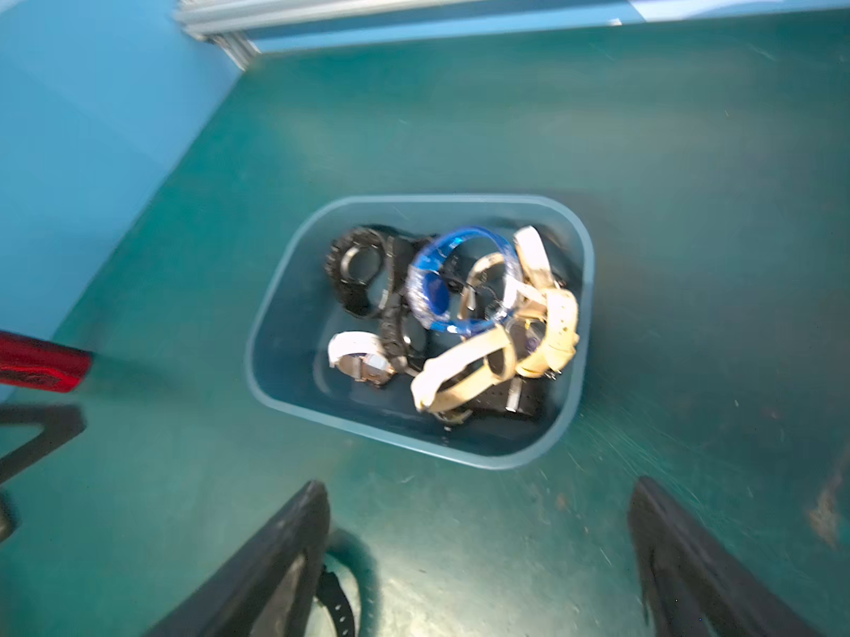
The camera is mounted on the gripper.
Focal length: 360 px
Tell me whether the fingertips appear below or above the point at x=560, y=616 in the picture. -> above
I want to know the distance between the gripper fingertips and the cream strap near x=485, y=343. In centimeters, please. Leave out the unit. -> 13.6
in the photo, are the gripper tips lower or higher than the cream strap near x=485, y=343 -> lower
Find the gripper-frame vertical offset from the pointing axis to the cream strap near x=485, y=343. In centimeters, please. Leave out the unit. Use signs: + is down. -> 3.2
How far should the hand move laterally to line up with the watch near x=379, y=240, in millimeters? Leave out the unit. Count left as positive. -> 74
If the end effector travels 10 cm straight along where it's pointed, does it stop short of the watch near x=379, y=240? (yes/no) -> yes
